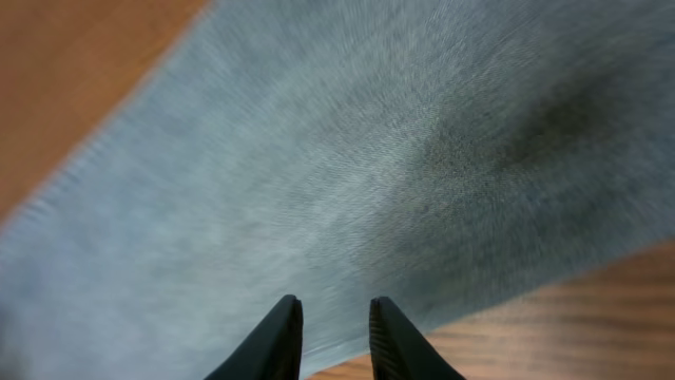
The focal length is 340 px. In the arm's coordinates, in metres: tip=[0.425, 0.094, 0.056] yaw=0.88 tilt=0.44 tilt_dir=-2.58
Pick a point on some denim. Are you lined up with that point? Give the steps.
Denim: at (408, 151)
Where the gripper would land: (392, 231)
Error right in the picture ≈ 0.005 m
Error up in the picture ≈ 0.036 m
Picture right, in the arm's axes = (cos(yaw), sin(yaw)) = (cos(0.88), sin(0.88)) = (0.637, 0.771)
Picture up, in the arm's axes = (-sin(yaw), cos(yaw)) = (-0.771, 0.637)
Move = error right · picture right + error up · picture up = 0.005 · (0.637, 0.771) + 0.036 · (-0.771, 0.637) = (-0.025, 0.027) m
Goal = tip + move = (0.425, 0.094) + (-0.025, 0.027) = (0.400, 0.121) m
Length of the move = √((-0.025)² + 0.027²) = 0.037 m
Lined up (within 0.02 m)? 0.037 ≥ 0.02, so no
